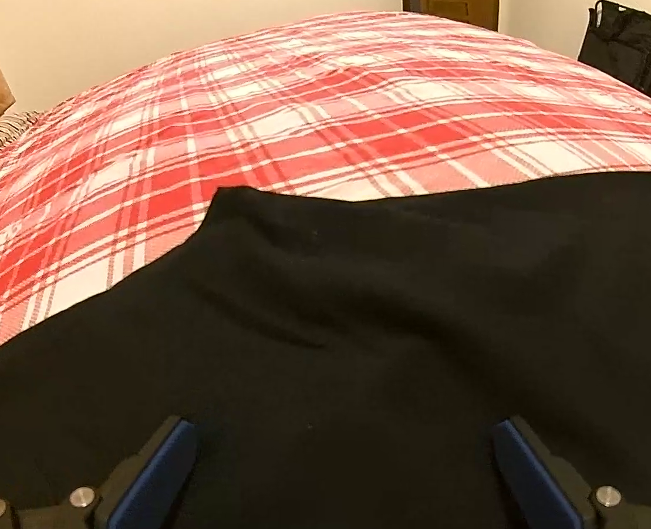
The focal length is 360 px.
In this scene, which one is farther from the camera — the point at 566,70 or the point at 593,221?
the point at 566,70

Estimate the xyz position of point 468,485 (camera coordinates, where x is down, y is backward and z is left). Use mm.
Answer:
(64, -85, -42)

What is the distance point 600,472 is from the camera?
3.06 inches

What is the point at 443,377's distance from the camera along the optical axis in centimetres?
11.0

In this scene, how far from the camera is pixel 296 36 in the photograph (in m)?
0.812

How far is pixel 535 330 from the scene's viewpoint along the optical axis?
0.116 m

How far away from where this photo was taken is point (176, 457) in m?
0.087

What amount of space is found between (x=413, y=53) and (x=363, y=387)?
1.806 ft

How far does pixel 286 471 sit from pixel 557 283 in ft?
0.425

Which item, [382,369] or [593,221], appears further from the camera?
[593,221]

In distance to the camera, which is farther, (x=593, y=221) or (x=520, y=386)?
(x=593, y=221)

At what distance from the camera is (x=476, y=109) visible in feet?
0.992

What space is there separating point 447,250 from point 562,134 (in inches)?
9.21

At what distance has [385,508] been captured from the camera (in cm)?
8.4

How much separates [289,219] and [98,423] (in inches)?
4.66

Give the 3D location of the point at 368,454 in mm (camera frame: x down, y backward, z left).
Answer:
(57, -98, -13)

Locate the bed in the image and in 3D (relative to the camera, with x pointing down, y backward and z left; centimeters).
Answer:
(324, 111), at (-15.1, -33.0, 0.2)

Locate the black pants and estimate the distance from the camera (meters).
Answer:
[411,329], 0.121 meters

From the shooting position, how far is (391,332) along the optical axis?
0.122m
